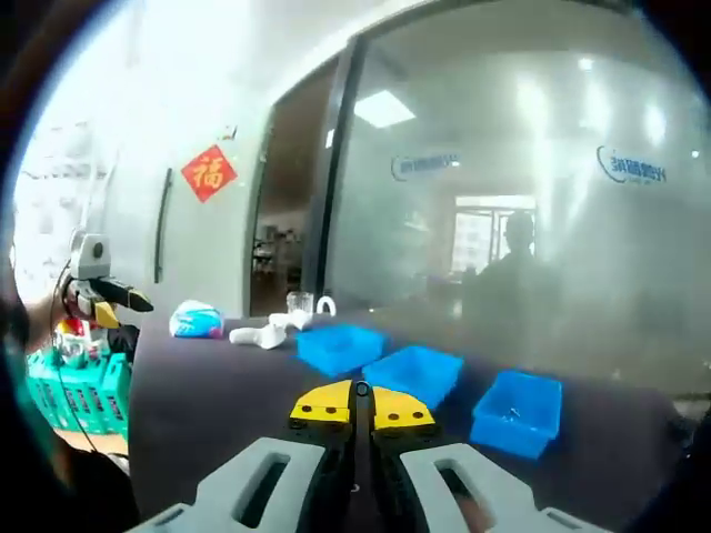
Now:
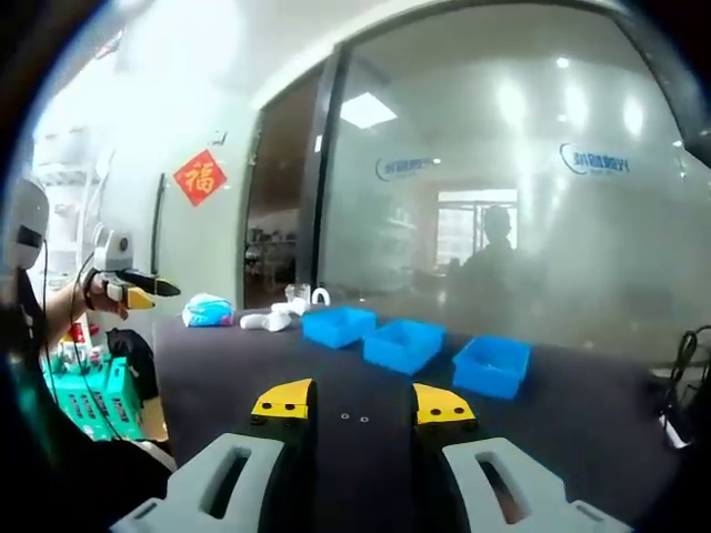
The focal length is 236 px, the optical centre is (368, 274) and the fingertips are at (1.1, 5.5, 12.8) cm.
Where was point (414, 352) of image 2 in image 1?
[425, 388]
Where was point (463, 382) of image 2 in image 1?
[483, 437]
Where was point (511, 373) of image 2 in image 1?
[541, 431]
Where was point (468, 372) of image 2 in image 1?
[489, 426]
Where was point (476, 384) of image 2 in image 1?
[497, 440]
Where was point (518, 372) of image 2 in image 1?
[551, 430]
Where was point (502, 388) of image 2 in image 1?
[528, 445]
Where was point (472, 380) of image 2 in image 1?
[493, 435]
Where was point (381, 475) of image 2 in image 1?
out of view
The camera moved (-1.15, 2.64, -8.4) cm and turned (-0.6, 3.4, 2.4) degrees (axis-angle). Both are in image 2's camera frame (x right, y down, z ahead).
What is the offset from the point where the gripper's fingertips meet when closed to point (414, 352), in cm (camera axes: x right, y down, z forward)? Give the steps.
Same point in image 1: (425, 388)
Lens distortion: too large to triangulate
Depth by eye ≈ 37.4 cm
Right of the camera ≈ 7.7 cm
Down from the camera ≈ 13.1 cm
Offset = (right, down, depth) - fingertips = (7.7, 13.1, 37.4) - (1.1, 5.5, 12.8) = (6.6, 7.6, 24.6) cm
Between the fingers? no
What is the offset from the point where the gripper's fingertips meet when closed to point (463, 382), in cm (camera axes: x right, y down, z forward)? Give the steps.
Same point in image 1: (483, 437)
Lens distortion: too large to triangulate
Depth by eye ≈ 32.4 cm
Right of the camera ≈ 15.1 cm
Down from the camera ≈ 17.2 cm
Offset = (right, down, depth) - fingertips = (15.1, 17.2, 32.4) - (1.1, 5.5, 12.8) = (14.0, 11.7, 19.6) cm
Between the fingers? no
